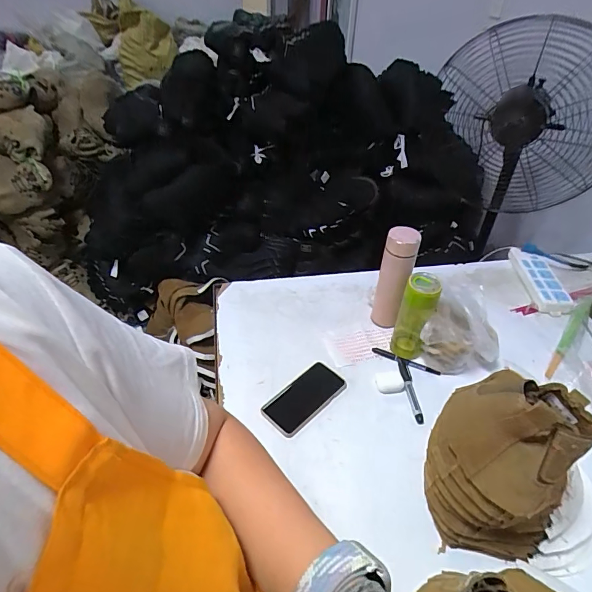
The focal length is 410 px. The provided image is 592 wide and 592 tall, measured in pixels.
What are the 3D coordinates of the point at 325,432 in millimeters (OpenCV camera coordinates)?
(53, 245, 737)

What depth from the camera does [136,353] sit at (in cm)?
28.8

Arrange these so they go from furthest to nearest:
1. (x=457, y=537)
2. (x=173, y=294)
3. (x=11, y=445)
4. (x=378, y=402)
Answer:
(x=173, y=294) > (x=378, y=402) > (x=457, y=537) > (x=11, y=445)

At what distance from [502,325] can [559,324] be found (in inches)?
5.09

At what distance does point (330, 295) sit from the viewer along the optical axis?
1043 mm

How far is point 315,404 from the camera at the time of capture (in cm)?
77.4

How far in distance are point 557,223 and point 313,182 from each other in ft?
3.25

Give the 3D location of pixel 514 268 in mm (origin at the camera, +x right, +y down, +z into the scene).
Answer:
(602, -77, 1132)

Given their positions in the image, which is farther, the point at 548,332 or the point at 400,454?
the point at 548,332

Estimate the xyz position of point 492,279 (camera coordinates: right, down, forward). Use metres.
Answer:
(0.535, -0.046, 1.117)

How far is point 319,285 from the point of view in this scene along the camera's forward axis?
106.3cm

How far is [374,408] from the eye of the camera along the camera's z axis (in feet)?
2.57

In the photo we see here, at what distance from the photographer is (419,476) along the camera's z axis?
0.68 m

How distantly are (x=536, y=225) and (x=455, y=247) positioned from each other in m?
0.49

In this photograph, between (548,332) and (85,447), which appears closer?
(85,447)

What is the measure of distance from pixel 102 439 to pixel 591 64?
1.39m

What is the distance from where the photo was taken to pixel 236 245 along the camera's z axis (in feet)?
5.88

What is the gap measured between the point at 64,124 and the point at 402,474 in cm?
210.1

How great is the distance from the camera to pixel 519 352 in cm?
93.6

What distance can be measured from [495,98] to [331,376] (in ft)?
3.39

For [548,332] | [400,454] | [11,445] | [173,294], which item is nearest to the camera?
[11,445]

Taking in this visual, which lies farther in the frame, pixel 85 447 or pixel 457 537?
pixel 457 537

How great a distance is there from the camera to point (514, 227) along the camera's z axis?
4.962 feet
